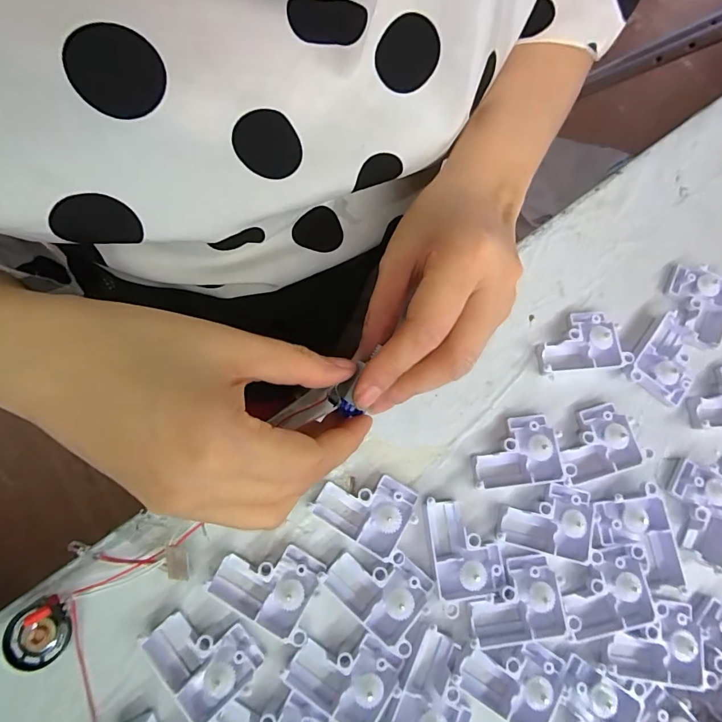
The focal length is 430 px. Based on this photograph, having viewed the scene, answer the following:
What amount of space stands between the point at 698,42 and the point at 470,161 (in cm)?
48.9

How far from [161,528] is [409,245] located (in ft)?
0.61

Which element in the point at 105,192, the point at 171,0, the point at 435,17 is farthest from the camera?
the point at 435,17

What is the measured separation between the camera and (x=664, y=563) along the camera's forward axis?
22.5 cm

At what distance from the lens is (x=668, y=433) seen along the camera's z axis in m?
0.25

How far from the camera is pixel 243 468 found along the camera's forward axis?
0.15 meters

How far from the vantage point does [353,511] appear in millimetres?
223

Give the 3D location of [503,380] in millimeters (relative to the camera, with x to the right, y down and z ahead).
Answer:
(83, 11, 249)

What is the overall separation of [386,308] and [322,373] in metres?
0.05

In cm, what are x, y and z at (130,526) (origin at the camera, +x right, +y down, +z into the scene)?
(-11.4, 8.2, 21.2)

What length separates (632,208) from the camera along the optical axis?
0.936 feet

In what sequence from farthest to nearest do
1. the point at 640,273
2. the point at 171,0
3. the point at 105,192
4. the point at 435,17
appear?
the point at 640,273 → the point at 435,17 → the point at 105,192 → the point at 171,0

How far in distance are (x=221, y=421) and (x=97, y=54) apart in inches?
5.31

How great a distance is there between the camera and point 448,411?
0.787 ft

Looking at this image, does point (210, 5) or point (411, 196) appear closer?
point (210, 5)

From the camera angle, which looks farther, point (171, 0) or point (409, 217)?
point (409, 217)

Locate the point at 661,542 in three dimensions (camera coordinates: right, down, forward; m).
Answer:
(0.159, 0.096, 0.227)

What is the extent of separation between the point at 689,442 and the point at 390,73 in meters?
0.26

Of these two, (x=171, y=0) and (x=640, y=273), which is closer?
(x=171, y=0)

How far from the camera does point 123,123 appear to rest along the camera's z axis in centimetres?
16.7

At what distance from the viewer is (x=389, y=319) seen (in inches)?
8.44

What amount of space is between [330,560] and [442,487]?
69 mm

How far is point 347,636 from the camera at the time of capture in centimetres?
20.7
